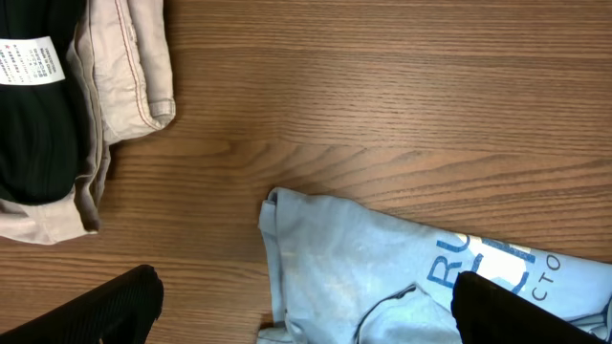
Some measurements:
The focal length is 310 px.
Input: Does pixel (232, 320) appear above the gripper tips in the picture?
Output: no
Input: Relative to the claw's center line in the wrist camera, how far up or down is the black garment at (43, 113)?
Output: up by 2.0 centimetres
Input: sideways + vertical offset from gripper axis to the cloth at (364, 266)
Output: right by 5.4 centimetres, then down by 13.3 centimetres
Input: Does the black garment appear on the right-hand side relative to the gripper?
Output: no
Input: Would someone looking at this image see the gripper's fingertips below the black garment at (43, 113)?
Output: yes
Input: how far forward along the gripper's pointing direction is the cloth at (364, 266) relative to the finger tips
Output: 15.1 centimetres
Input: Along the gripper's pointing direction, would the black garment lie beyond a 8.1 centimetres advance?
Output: yes
